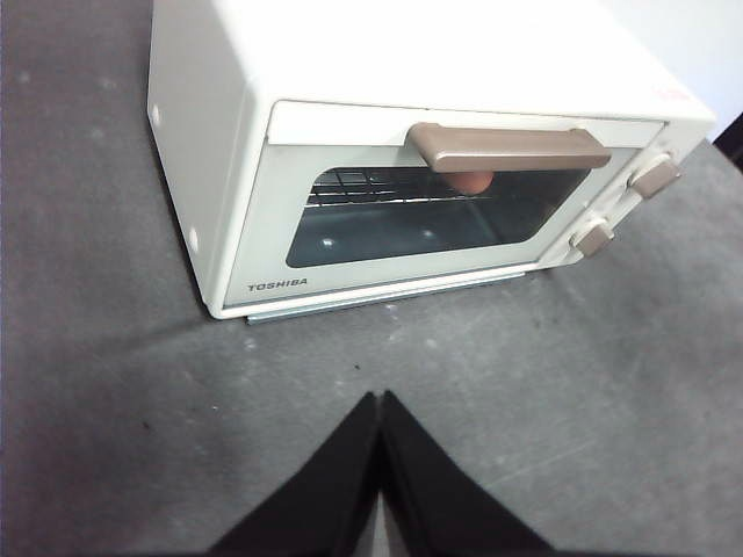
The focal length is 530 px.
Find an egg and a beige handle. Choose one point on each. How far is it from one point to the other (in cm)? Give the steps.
Egg: pixel (469, 182), depth ≈ 34.4 cm
Beige handle: pixel (507, 147), depth ≈ 28.5 cm
Offset in the image plane ≈ 1.3 cm
Depth offset = 34.4 − 28.5 = 5.9 cm
Total distance = √(offset in the image plane² + depth offset²) = √(1.3² + 5.9²) = 6.0 cm
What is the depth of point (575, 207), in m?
0.431
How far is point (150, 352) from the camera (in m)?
0.345
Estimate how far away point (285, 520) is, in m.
0.073
